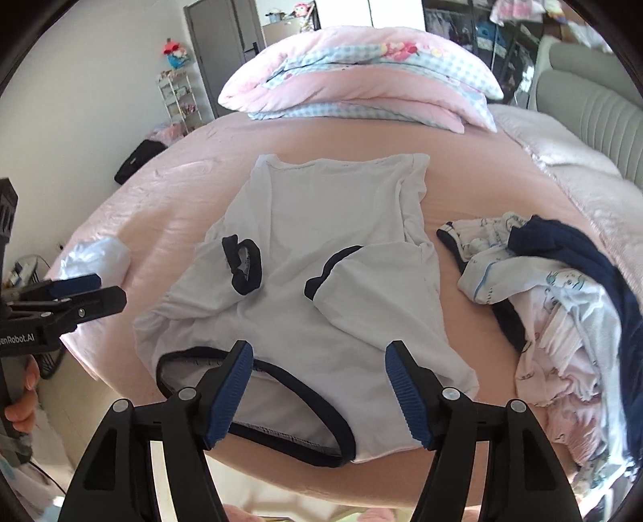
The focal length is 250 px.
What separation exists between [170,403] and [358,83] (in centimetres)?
79.2

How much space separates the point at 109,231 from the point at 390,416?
2.360 ft

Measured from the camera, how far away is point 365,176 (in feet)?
1.248

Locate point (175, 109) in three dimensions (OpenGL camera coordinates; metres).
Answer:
(-1.492, 1.740, -1.763)

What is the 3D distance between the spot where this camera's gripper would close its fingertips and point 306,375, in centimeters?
6.7

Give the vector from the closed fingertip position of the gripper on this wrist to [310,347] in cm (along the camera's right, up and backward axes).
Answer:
(-1.0, -1.9, -7.0)

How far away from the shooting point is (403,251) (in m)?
0.232

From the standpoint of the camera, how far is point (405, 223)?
0.279 meters

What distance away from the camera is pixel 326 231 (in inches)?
12.04

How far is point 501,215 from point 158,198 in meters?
0.740

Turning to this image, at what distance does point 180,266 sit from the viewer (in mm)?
321

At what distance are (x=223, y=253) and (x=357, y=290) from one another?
5.78 inches

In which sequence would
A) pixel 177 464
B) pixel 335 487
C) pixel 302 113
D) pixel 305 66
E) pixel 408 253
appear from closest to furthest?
pixel 177 464
pixel 335 487
pixel 408 253
pixel 305 66
pixel 302 113

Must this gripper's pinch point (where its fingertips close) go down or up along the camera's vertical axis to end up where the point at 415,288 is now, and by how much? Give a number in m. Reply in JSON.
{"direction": "up", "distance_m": 0.029}

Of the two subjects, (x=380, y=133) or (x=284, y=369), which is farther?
(x=380, y=133)

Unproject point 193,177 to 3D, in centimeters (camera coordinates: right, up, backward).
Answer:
(-34.1, 27.3, -56.2)

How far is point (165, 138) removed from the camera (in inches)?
65.63

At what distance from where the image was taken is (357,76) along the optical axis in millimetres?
534

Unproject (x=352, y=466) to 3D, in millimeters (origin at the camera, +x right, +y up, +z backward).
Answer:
(23, -137, -143)

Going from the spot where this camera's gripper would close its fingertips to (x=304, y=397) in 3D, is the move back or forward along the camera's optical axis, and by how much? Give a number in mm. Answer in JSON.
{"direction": "forward", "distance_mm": 32}

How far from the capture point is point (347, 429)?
142 millimetres

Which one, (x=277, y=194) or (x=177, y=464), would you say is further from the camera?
(x=277, y=194)

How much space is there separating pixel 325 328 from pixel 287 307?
4.4cm

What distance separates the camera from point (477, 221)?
27.1 centimetres

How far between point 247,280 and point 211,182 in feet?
1.345

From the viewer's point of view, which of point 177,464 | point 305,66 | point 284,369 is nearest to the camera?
point 177,464
